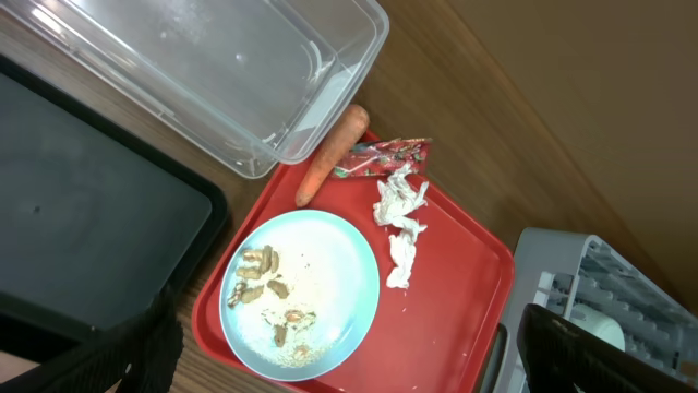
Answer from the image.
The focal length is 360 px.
Ignoring sideways offset, the large red serving tray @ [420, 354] is ahead of the fingertips along the tool axis by 0.27 meters.
Depth aside, aligning with the large red serving tray needs a move of 0.10 meters to the right and 0.33 meters down.
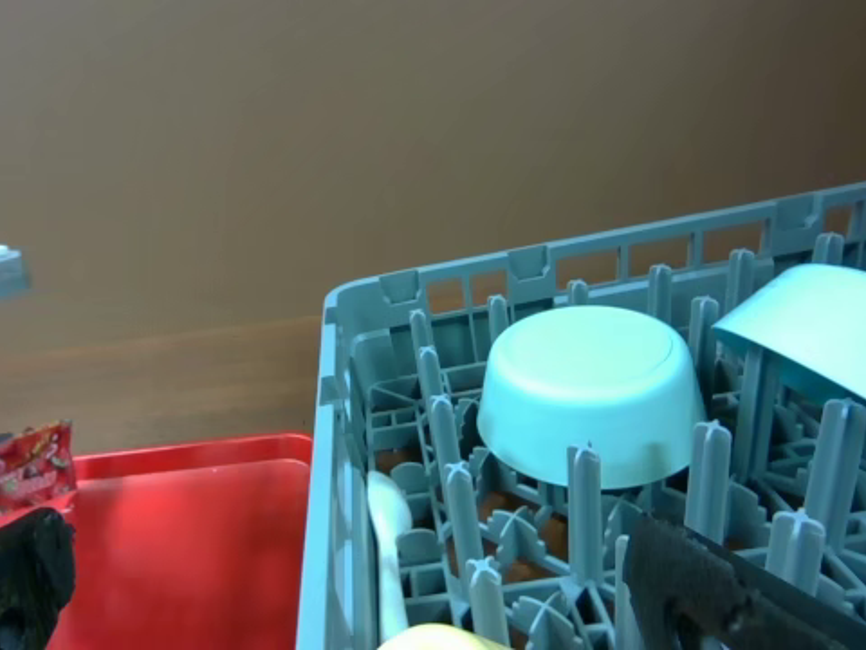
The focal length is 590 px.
Ignoring sideways offset, the large red serving tray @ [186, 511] is ahead of the fingertips along the tool axis by 0.23 meters.
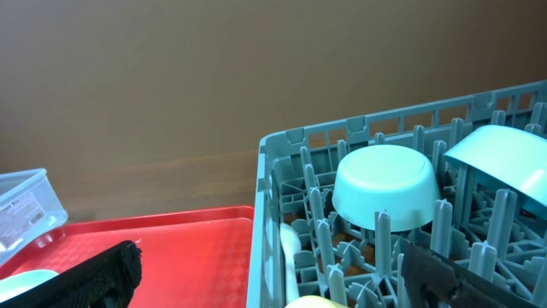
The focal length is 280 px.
Ignoring sideways offset, the white spoon @ [291, 245] is ahead of the fingertips along the tool axis by 0.16 meters.
